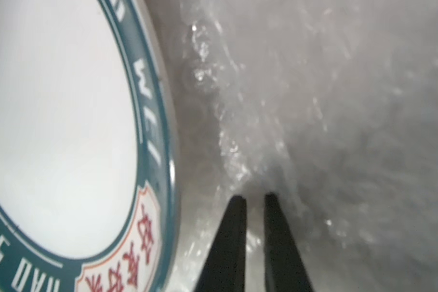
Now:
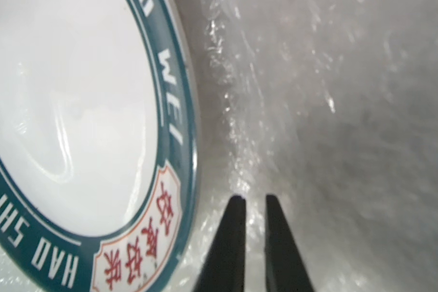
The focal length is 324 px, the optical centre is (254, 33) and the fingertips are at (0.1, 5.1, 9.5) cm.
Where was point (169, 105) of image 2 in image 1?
[147, 120]
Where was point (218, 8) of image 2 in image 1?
[199, 12]
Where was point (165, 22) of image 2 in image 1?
[136, 30]
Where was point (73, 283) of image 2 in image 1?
out of view
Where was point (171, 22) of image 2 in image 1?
[142, 31]
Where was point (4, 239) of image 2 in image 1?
out of view
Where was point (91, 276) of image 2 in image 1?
out of view
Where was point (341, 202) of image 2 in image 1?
[339, 227]
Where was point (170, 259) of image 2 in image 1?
out of view
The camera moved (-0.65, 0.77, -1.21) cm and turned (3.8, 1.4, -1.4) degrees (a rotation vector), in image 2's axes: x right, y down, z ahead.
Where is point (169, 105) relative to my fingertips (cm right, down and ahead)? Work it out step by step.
Match in image 1: (147, 120)
Lens distortion: small
Without the rotation = (147, 120) rotated by (-3.8, -1.4, 1.4) degrees = (133, 142)
Shift in y = 142 - 105 = 37 px
Pixels from centre = 142 - 33 = 109 px
Depth = (focal length · move down - pixels from centre · move ahead) / shift = (324 · 0.77 - 109 · (-1.21)) / 37 = (249.48 - (-131.89)) / 37 = 381.37 / 37 = 10.3 cm
Right of the camera ≈ -2.7 cm
Down from the camera ≈ 2.1 cm
From the fingertips = (right, down, depth) - fingertips = (-2.7, 2.1, 10.3) - (0.1, 5.1, 9.5) = (-2.8, -3.0, 0.8) cm
Would closing now pinch that exact spot? no
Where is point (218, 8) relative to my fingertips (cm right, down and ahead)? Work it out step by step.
Match in image 1: (199, 12)
Lens distortion: small
Without the rotation = (199, 12) rotated by (-3.8, -1.4, 1.4) degrees = (191, 32)
Shift in x = 191 - 218 = -27 px
Pixels from centre = 191 - 254 = -63 px
Depth = (focal length · move right - pixels from centre · move ahead) / shift = (324 · (-0.65) - (-63) · (-1.21)) / (-27) = (-210.6 - 76.23) / (-27) = -286.83 / (-27) = 10.6 cm
Right of the camera = (x - centre x) · depth / focal length = (218 - 254) · 10.6 / 324 = -1.2 cm
Down from the camera = (y - centre y) · depth / focal length = (8 - 33) · 10.6 / 324 = -0.8 cm
From the fingertips = (right, down, depth) - fingertips = (-1.2, -0.8, 10.6) - (0.1, 5.1, 9.5) = (-1.3, -5.9, 1.1) cm
Would closing now pinch that exact spot? no
